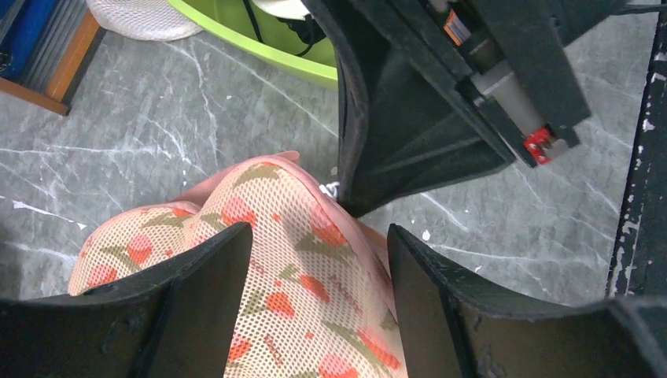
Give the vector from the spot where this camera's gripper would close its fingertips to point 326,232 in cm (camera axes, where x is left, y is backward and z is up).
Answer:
(-0.3, -0.4, -0.1)

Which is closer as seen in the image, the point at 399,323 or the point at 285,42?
the point at 399,323

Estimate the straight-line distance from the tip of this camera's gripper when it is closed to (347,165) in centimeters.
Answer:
3.3

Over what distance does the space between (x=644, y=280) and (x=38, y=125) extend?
1.892 feet

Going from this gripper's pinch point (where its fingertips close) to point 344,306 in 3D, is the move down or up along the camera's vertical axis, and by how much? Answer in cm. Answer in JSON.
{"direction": "down", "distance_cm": 3.5}

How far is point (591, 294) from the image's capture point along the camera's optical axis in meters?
0.249

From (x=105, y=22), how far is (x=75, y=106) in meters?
0.095

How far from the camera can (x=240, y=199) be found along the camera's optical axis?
0.187 meters

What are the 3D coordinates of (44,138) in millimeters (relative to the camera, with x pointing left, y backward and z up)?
(310, -361, 56)

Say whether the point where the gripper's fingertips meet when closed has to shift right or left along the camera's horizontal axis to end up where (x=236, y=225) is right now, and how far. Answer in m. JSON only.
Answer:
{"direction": "left", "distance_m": 0.033}

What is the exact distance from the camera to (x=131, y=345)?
0.061 metres

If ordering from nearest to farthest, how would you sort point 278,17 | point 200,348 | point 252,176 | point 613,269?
point 200,348, point 252,176, point 613,269, point 278,17

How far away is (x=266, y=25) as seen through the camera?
0.332 m

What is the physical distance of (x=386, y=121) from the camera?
115mm

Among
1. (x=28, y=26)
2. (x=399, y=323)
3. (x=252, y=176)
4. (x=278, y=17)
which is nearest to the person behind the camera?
(x=399, y=323)

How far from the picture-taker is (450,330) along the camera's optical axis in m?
0.071

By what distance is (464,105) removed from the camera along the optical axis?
0.323 ft

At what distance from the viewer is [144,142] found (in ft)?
1.112

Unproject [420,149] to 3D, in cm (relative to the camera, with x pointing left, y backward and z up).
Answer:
(-3.3, -12.7, 1.6)

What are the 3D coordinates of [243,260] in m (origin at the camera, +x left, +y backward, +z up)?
(0.036, -0.136, -0.028)

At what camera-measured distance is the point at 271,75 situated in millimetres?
328

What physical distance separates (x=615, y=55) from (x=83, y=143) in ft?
1.647

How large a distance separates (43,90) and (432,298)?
0.461 metres

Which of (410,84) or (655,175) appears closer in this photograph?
(410,84)

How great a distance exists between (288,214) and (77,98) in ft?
1.114

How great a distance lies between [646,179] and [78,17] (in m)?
0.571
